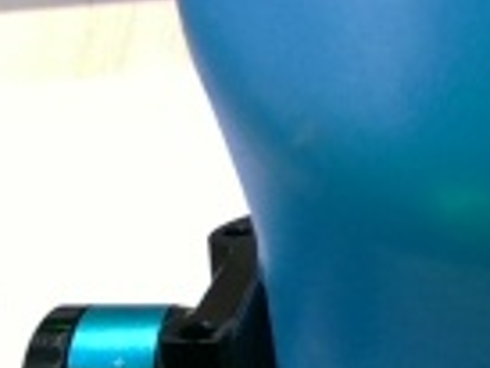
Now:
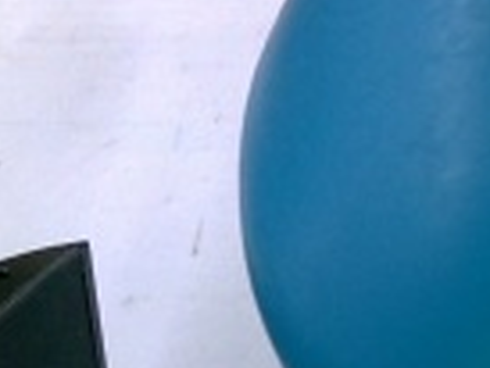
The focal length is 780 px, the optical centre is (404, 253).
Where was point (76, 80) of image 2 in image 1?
[58, 208]
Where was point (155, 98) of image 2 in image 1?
[138, 216]
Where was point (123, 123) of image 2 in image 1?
[110, 245]
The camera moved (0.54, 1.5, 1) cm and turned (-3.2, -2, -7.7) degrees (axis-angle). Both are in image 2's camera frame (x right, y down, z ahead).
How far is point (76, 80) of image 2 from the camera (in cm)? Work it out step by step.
Same point in image 1: (58, 208)
Lens distortion: small
Corrected for the turn = (58, 208) rotated by (3.2, 2, 7.7) degrees = (100, 121)
Disparity in y = 121 − 80 = 41 px
Pixels from centre = 121 − 253 = -132 px
Depth = (focal length × move down − pixels from centre × move ahead) / disparity = (780 × 1.5 − (-132) × 1) / 41 = (1170 − (-132)) / 41 = 1302 / 41 = 31.8 cm
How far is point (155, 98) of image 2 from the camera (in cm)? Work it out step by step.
Same point in image 1: (138, 216)
Lens distortion: small
Corrected for the turn = (138, 216) rotated by (3.2, 2, 7.7) degrees = (177, 140)
Disparity in y = 140 − 98 = 42 px
Pixels from centre = 140 − 253 = -113 px
Depth = (focal length × move down − pixels from centre × move ahead) / disparity = (780 × 1.5 − (-113) × 1) / 42 = (1170 − (-113)) / 42 = 1283 / 42 = 30.5 cm
